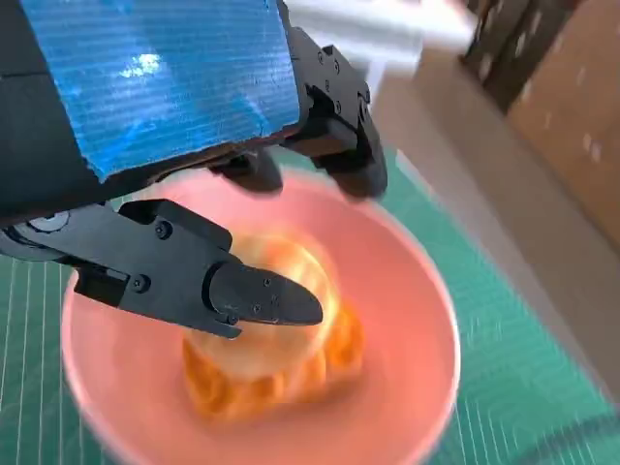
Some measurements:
Query: Tell me whether the bowl at <407, 388> is closer to the camera than the spot at <80, 179>. Format: JSON
Result: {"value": false}
Query: Estimate, in the real 3D scene, the distance from the spot at <80, 179> to the bowl at <407, 388>. Measure in metres. Round it. Format: JSON
Result: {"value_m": 0.20}
Query: If you measured straight from the spot at <311, 127> to the spot at <464, 292> with a ruler, what would you get (metres)? Round it. Format: JSON
Result: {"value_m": 0.31}
Query: Say how far the spot at <378, 21> is from the spot at <570, 97>. Measure in metres. Round it. Format: JSON
Result: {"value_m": 2.10}
Query: I'd like the distance from the camera to the spot at <464, 292>. Measure in metres. Round it. Format: JSON
Result: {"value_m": 0.37}
